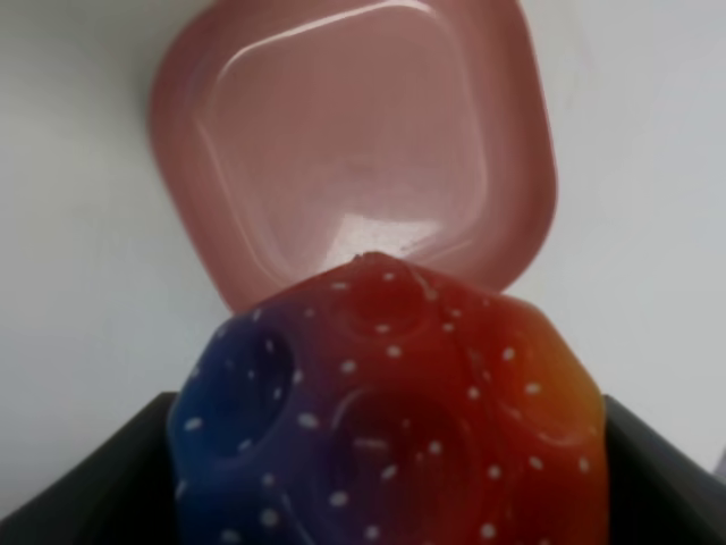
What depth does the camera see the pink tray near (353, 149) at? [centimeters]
~25.3 cm
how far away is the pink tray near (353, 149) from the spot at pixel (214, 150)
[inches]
~2.0 in
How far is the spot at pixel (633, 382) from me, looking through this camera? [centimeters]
~31.8 cm
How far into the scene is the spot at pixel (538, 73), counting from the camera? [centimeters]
~25.7 cm
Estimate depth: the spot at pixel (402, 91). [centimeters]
~25.0 cm
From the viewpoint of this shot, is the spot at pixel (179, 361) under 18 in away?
Yep
